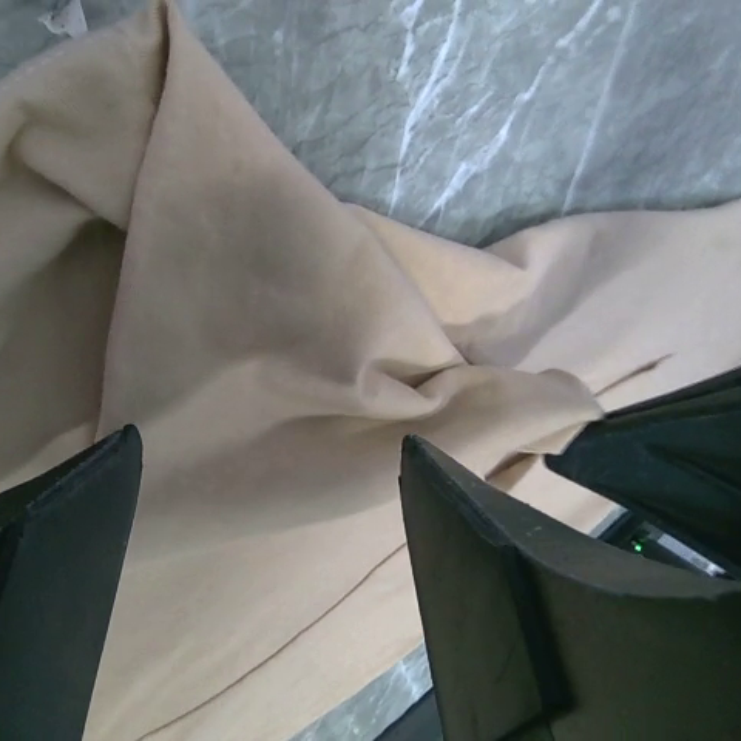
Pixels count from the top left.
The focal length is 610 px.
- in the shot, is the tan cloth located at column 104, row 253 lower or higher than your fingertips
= higher
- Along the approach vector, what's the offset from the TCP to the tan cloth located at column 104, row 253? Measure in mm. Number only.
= 29
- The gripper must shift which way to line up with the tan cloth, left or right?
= left
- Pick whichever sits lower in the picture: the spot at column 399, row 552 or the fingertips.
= the spot at column 399, row 552
